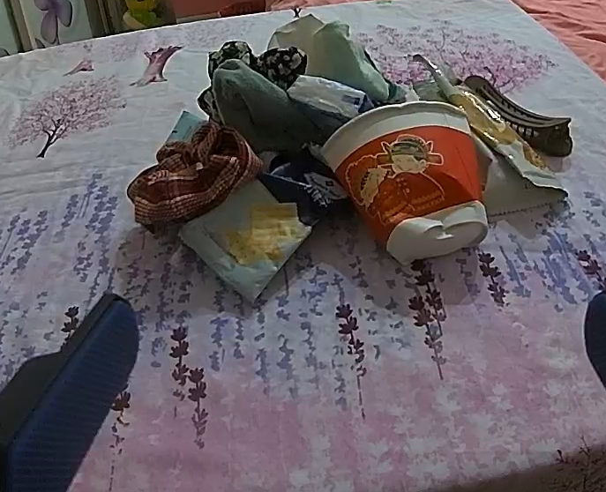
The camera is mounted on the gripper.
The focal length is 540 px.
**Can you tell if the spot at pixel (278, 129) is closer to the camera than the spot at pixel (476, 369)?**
no

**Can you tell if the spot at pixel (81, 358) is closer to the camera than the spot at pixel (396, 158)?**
yes

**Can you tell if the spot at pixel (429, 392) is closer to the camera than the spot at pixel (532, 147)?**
yes

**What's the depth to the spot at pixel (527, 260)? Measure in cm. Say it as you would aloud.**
twenty-eight centimetres

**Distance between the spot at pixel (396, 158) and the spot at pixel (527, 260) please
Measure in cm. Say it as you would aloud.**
nine centimetres

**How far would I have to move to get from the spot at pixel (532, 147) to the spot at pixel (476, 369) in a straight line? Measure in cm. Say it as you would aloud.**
nineteen centimetres

